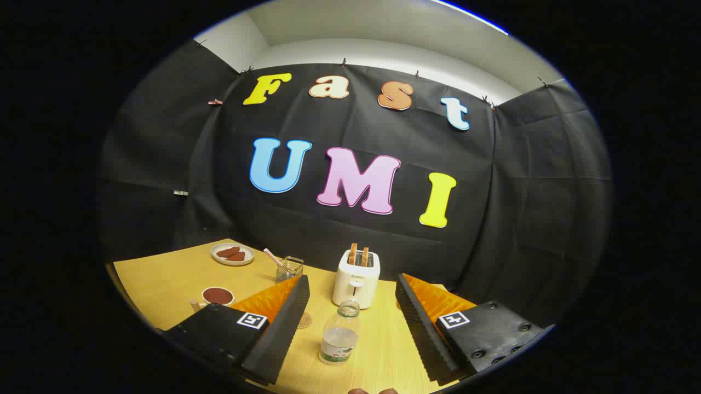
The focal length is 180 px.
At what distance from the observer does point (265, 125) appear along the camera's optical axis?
81.8 centimetres

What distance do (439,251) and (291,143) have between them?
96.1cm

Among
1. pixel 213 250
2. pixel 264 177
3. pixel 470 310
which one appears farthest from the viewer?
pixel 264 177

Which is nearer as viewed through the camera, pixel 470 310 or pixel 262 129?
pixel 470 310

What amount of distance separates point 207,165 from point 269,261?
800 mm

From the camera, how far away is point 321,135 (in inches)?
31.88

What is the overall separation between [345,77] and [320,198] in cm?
86.7

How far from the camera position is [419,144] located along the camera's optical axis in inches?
31.86

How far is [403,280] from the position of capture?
0.123m

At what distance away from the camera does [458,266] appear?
2.649ft

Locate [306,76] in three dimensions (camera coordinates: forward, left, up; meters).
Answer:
(0.834, 0.313, 0.944)

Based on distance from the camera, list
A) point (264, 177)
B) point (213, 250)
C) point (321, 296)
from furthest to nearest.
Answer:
point (264, 177)
point (213, 250)
point (321, 296)

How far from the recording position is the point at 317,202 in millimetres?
791

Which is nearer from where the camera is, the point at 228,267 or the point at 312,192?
the point at 228,267

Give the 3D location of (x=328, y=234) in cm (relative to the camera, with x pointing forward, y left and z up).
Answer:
(78.9, 12.0, -15.6)

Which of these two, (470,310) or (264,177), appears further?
(264,177)

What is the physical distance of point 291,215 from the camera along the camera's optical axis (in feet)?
2.613

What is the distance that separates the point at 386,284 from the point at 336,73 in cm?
135.3

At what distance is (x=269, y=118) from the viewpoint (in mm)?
820

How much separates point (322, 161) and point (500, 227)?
1001 millimetres

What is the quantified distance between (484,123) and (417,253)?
1.019 metres

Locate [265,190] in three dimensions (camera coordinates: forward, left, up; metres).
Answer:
(0.800, 0.436, 0.076)

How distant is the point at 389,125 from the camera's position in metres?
0.813
